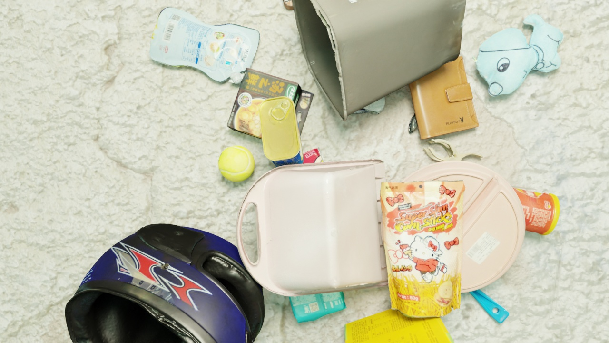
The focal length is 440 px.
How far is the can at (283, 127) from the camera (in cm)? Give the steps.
Opposite edges: (275, 97), (284, 165)
Real size ≈ 11.1 cm
Size in pixels = √((284 - 275)² + (165 - 97)²) = 69 px
Depth = focal length × real size / size in pixels = 440 × 11.1 / 69 = 70.8 cm
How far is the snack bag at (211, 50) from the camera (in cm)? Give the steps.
Opposite edges: (152, 32), (253, 59)
Real size ≈ 19.4 cm
Size in pixels = √((253 - 152)² + (59 - 32)²) = 105 px
Depth = focal length × real size / size in pixels = 440 × 19.4 / 105 = 81.3 cm
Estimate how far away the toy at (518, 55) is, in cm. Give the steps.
Opposite edges: (480, 75), (561, 32)
Real size ≈ 15.9 cm
Size in pixels = √((561 - 480)² + (75 - 32)²) = 92 px
Depth = focal length × real size / size in pixels = 440 × 15.9 / 92 = 76.0 cm
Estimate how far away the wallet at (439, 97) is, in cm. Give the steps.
Opposite edges: (444, 64), (461, 131)
Real size ≈ 12.1 cm
Size in pixels = √((461 - 444)² + (131 - 64)²) = 69 px
Depth = focal length × real size / size in pixels = 440 × 12.1 / 69 = 77.2 cm
